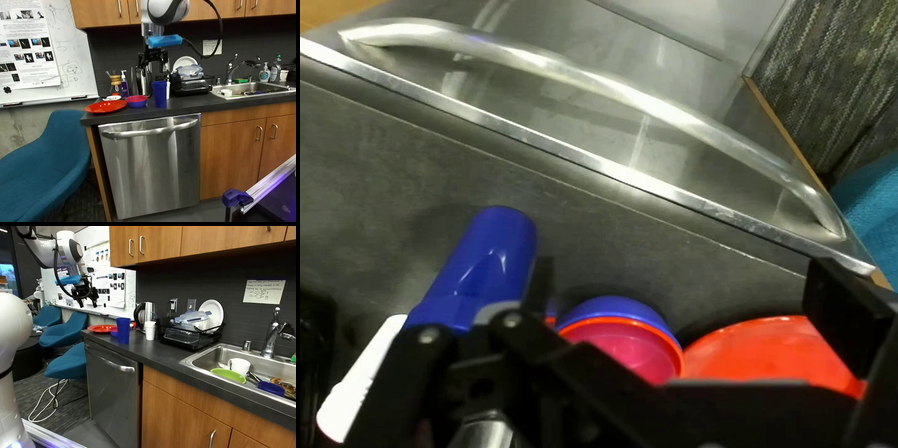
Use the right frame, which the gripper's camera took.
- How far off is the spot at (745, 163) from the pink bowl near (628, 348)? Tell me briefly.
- Somewhere around 21 centimeters.
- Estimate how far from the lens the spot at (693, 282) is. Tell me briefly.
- Depth: 43 centimeters.
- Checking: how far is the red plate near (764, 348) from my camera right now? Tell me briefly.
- Around 45 centimeters.
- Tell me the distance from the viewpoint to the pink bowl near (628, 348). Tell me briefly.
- It's 41 centimeters away.
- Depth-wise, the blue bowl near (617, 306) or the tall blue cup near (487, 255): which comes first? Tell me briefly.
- Closer: the tall blue cup
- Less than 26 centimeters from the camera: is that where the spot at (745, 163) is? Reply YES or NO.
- NO
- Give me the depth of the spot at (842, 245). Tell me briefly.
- Depth: 44 centimeters.
